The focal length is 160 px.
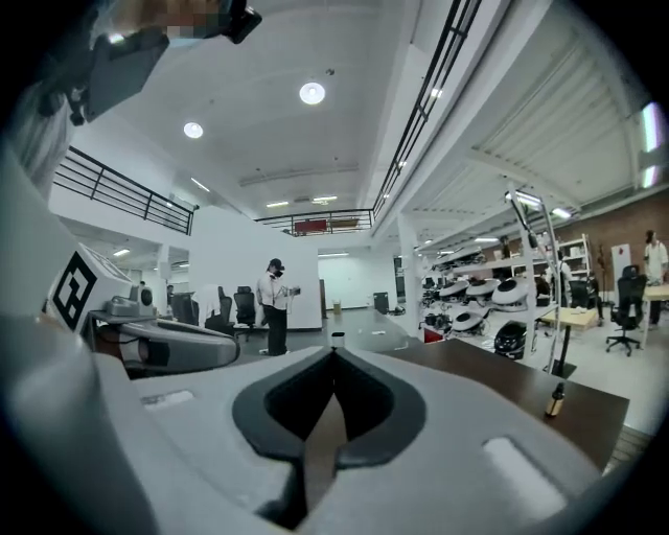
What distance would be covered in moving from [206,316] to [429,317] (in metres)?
3.159

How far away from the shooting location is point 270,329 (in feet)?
7.248

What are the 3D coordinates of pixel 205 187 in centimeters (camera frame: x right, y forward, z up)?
(-488.0, 441.6, 311.3)

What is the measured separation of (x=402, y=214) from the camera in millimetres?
2760

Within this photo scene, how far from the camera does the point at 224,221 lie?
3.626m

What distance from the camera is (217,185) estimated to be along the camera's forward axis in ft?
15.989

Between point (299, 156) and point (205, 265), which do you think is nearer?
point (205, 265)

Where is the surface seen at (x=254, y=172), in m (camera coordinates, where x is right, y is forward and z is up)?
(-3.482, 5.553, 4.151)

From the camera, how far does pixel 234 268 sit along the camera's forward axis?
3548 mm

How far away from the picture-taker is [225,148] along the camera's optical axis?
393.2 centimetres

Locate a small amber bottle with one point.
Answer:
(556, 400)

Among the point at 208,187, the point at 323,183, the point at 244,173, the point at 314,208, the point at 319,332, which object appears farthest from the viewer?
the point at 314,208

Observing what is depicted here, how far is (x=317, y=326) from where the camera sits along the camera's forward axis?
3.573 meters

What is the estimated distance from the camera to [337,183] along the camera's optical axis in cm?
696.1

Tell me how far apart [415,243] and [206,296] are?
3.327 meters

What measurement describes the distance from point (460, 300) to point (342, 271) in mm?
4355

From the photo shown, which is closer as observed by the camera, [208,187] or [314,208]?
[208,187]

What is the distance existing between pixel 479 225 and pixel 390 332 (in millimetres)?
2518
